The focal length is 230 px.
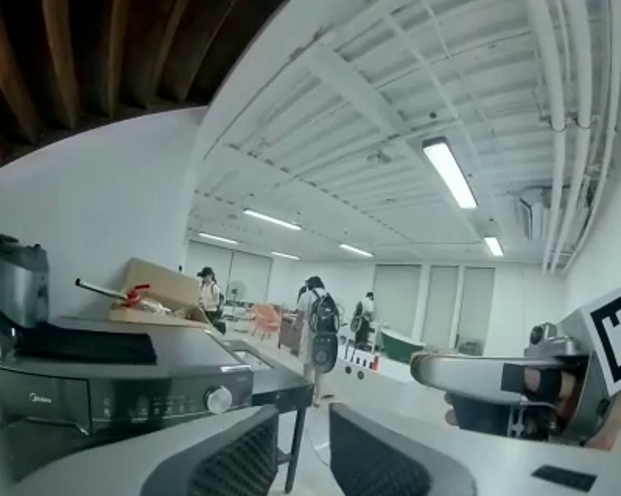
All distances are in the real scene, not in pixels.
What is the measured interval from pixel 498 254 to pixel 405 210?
205.2 centimetres

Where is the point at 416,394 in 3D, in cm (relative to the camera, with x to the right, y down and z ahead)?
(126.9, 167.6, 228.4)

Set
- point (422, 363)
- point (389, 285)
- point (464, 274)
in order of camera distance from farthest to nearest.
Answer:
1. point (389, 285)
2. point (464, 274)
3. point (422, 363)

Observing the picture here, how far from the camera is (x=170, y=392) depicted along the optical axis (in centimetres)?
40.0

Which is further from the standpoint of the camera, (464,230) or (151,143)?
(464,230)

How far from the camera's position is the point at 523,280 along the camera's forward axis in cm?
386.7

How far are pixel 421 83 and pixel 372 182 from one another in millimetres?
1642

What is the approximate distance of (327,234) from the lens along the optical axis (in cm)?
548.6

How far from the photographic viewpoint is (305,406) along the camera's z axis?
3.717 ft

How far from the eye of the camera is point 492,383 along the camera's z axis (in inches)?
4.58

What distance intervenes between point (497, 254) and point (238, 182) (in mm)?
4690

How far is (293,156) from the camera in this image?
9.176 feet

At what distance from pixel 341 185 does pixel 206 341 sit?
9.734 ft

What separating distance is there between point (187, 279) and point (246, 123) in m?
1.640

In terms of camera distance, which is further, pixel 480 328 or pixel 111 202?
pixel 480 328

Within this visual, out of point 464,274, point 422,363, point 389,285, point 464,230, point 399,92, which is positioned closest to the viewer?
point 422,363

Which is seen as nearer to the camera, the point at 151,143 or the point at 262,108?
the point at 151,143

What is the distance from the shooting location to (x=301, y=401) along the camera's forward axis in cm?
111.3

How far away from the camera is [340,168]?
2.895m

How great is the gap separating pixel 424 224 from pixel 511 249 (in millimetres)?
2051

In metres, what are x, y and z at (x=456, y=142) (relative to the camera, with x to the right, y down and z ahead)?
(1.322, -1.005, 1.926)

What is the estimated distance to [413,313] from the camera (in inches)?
208.00

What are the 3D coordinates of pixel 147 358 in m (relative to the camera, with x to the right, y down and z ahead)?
(-0.405, 0.259, 0.462)
